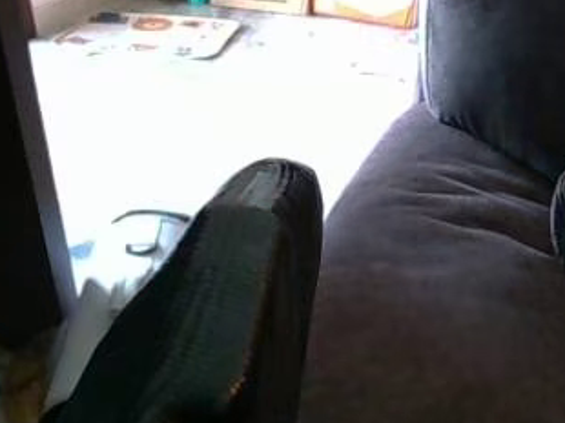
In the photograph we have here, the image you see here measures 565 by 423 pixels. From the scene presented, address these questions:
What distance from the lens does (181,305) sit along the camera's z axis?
0.221 feet

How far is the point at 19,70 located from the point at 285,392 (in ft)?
3.098

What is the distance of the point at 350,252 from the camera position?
534mm

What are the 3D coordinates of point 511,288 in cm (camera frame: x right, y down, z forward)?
(15.6, 5.3, 49.3)

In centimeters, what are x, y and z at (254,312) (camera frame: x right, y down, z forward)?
(-0.2, 0.9, 6.5)

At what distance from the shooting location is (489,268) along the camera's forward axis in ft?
1.667

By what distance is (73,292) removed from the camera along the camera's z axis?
1127mm

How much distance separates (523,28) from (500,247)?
210 millimetres

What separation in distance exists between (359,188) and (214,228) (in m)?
0.557

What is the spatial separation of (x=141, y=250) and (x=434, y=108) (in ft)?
1.767

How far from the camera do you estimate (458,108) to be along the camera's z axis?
67.2 cm

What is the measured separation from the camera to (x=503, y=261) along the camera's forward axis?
51.9cm

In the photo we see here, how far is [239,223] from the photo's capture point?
3.00 inches

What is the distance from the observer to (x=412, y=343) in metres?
0.434

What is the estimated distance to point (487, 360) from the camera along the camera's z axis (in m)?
0.429

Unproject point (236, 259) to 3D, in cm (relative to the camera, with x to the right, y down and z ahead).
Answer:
(-0.4, 0.4, 7.1)
